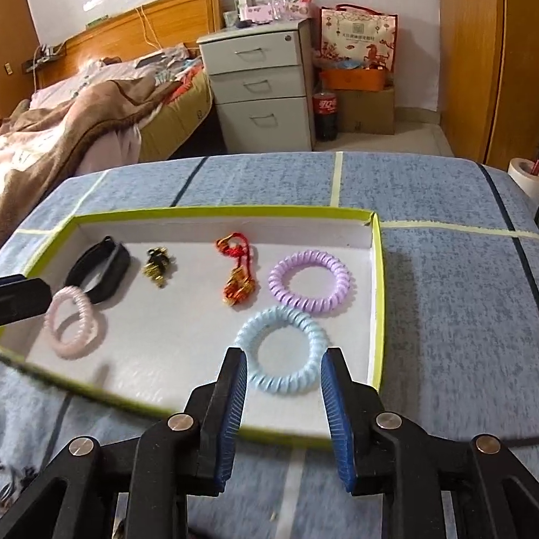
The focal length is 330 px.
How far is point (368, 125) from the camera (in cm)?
142.0
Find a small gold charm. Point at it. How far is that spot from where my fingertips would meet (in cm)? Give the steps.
Where the fingertips would meet: at (284, 367), depth ≈ 12.9 cm
Small gold charm: at (159, 262), depth ≈ 24.0 cm
Ahead = object depth − fingertip depth = 24.0 − 12.9 = 11.1 cm
Right of the fingertips ≈ -9.4 cm
Down from the fingertips ≈ -4.7 cm
Total distance = √(ahead² + right² + down²) = √(11.1² + (-9.4)² + (-4.7)²) = 15.3 cm
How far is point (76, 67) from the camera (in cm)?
149.2
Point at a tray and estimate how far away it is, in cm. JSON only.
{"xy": [164, 341], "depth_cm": 20.4}
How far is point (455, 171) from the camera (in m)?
0.29
